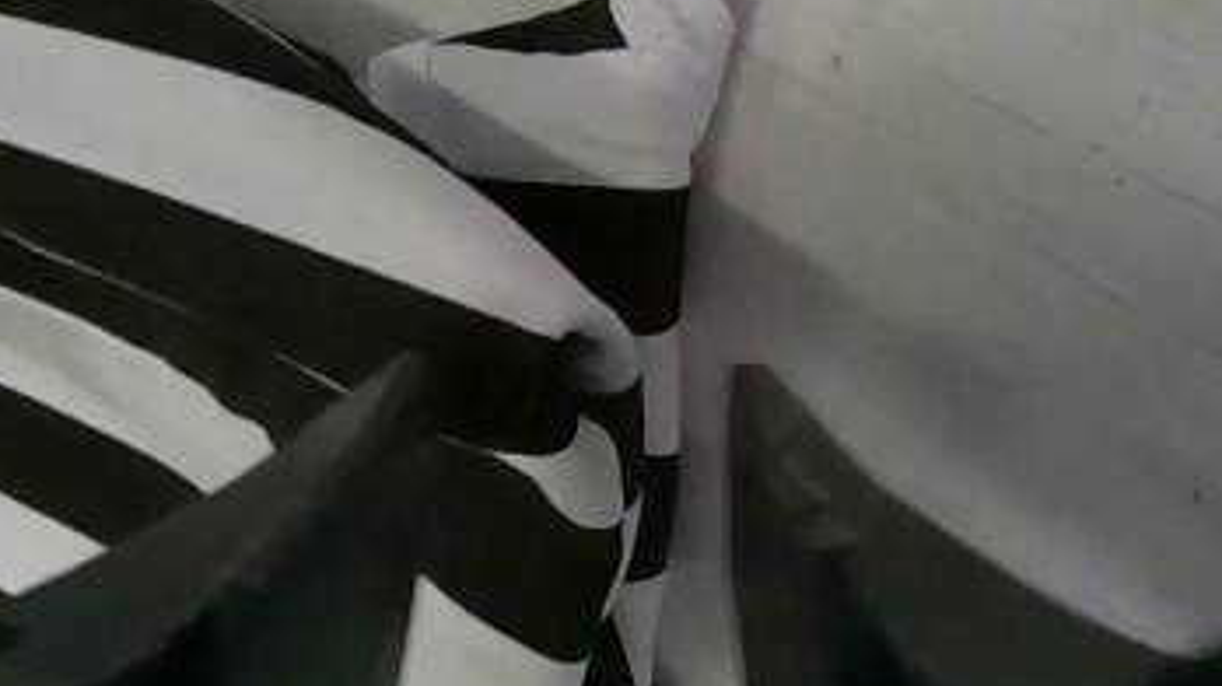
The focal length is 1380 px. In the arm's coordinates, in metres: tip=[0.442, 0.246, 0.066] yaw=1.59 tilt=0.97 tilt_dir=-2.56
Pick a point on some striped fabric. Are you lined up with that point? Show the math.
Striped fabric: at (124, 225)
Spot straight below the gripper: (796, 338)
Error right in the picture ≈ -0.082 m
Error up in the picture ≈ 0.013 m
Picture right, in the arm's axes = (cos(yaw), sin(yaw)) = (cos(1.59), sin(1.59)) = (-0.019, 1.000)
Picture up, in the arm's axes = (-sin(yaw), cos(yaw)) = (-1.000, -0.019)
Move = error right × picture right + error up × picture up = -0.082 × (-0.019, 1.000) + 0.013 × (-1.000, -0.019) = (-0.011, -0.082) m
New position = tip + move = (0.442, 0.246) + (-0.011, -0.082) = (0.431, 0.164) m
Length of the move = √((-0.011)² + (-0.082)²) = 0.083 m
Lined up (within 0.02 m)? 0.083 ≥ 0.02, so no
